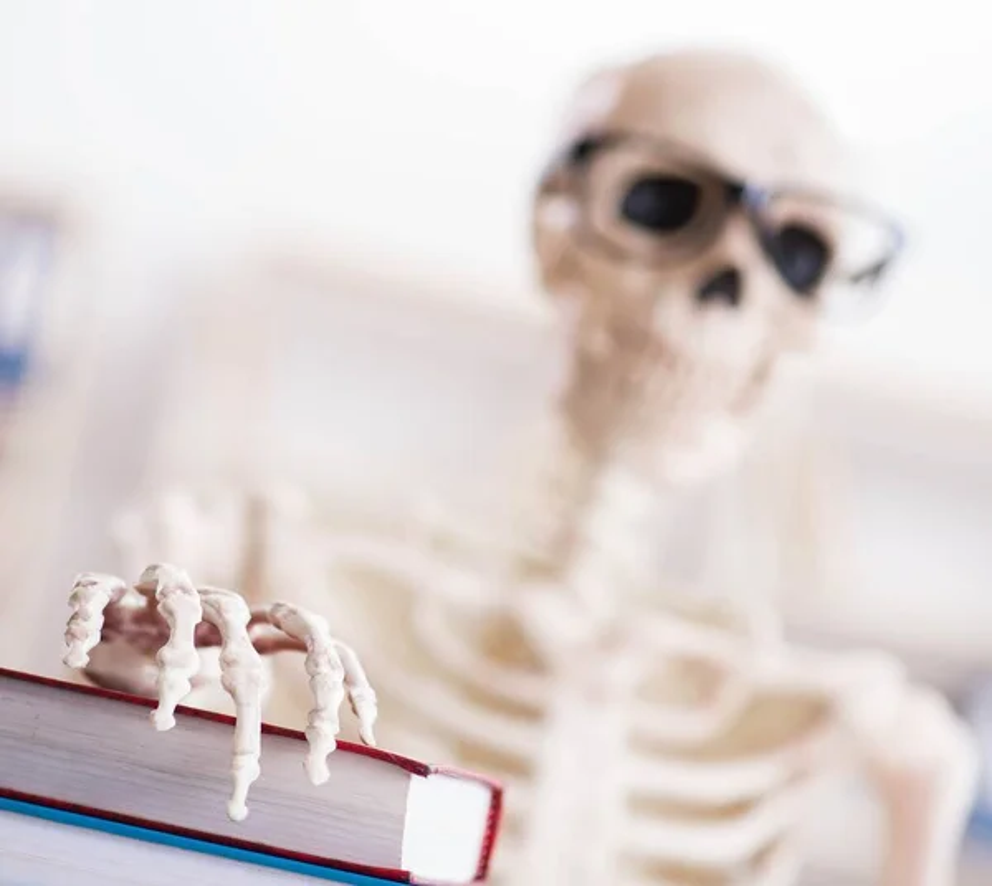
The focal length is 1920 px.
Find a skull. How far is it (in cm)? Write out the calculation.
Pixel: (695, 250)
Opposite edges: (645, 471), (738, 55)
Apparent size = sqrt((738 - 645)^2 + (471 - 55)^2) = 426 px
Actual size: about 18.0 cm
Distance from the camera = focal length * actual size / apparent size = 1920 * 18.0 / 426 = 81.1 cm
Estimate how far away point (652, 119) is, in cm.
80.1
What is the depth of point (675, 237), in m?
0.812
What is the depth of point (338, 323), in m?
1.066
